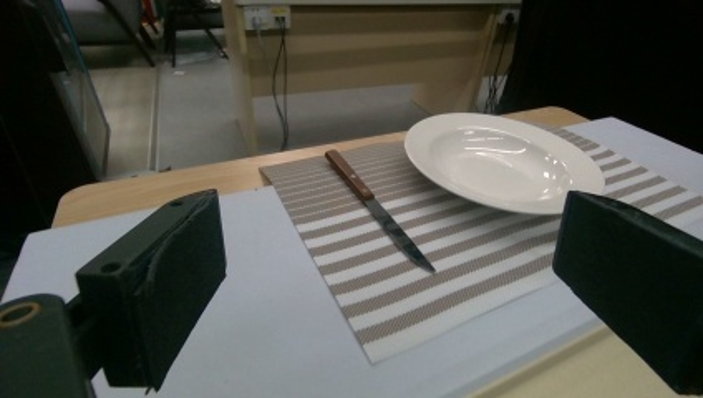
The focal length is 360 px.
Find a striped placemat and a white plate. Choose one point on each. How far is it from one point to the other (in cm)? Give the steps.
Striped placemat: at (486, 246), depth ≈ 33.3 cm
White plate: at (491, 158), depth ≈ 45.3 cm
Gap in the image plane ≈ 10.8 cm
Depth gap = 45.3 − 33.3 = 12.0 cm
Distance = √(gap in the image plane² + depth gap²) = √(10.8² + 12.0²) = 16.1 cm
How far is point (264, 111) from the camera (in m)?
2.04
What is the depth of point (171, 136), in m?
1.85
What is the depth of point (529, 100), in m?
1.50
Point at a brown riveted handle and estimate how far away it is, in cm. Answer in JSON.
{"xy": [340, 166], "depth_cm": 41.1}
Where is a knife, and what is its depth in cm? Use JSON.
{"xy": [402, 239], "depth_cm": 33.0}
